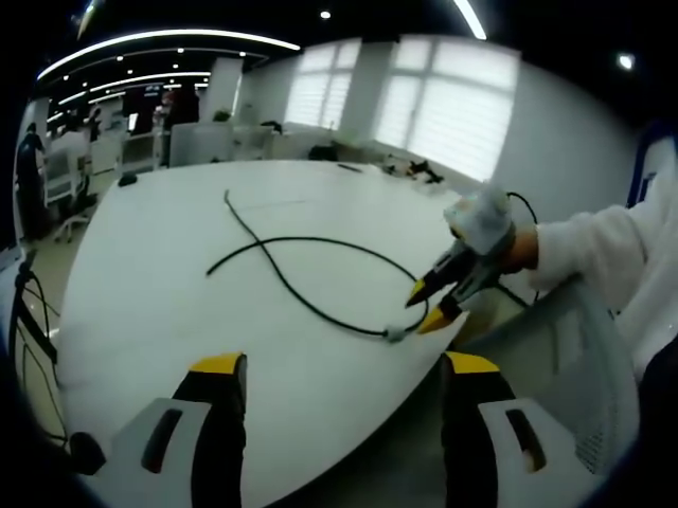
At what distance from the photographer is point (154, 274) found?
0.29m

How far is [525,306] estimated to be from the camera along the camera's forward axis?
6.056 feet

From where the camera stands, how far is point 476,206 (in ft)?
0.67

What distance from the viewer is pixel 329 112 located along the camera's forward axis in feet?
9.77

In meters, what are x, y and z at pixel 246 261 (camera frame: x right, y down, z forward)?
(-0.176, 0.011, 0.386)

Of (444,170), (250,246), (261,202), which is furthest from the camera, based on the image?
(444,170)

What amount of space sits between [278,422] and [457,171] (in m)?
2.56

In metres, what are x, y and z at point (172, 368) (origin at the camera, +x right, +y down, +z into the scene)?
(-0.202, 0.134, 0.183)

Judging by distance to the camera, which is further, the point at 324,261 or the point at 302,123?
the point at 302,123

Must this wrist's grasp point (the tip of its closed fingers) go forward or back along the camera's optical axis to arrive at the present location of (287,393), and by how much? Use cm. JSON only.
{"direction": "forward", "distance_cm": 9.7}

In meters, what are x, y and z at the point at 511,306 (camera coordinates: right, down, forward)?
(1.787, 0.535, 1.836)

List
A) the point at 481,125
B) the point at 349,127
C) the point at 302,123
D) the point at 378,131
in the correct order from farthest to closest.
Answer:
the point at 302,123 > the point at 349,127 > the point at 378,131 > the point at 481,125

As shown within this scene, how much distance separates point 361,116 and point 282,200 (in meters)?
2.69

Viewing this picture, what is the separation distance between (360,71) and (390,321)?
3417 mm

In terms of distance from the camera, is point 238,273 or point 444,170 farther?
point 444,170

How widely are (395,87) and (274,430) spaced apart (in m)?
3.15

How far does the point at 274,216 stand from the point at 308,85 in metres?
3.83

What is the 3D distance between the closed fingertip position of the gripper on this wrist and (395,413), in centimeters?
17.6

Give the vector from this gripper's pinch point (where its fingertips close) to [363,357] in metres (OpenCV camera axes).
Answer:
(0.026, 0.078, 0.164)

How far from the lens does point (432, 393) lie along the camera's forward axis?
0.819 feet

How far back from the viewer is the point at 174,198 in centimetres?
53.1

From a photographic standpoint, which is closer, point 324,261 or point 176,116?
point 324,261

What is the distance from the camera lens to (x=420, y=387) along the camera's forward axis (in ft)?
0.84

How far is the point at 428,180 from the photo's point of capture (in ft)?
5.36

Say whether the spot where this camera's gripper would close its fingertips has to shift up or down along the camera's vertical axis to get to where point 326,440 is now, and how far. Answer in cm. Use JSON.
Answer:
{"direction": "down", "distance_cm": 13.4}

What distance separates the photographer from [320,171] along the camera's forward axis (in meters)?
1.11

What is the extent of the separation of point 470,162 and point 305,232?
223.4cm
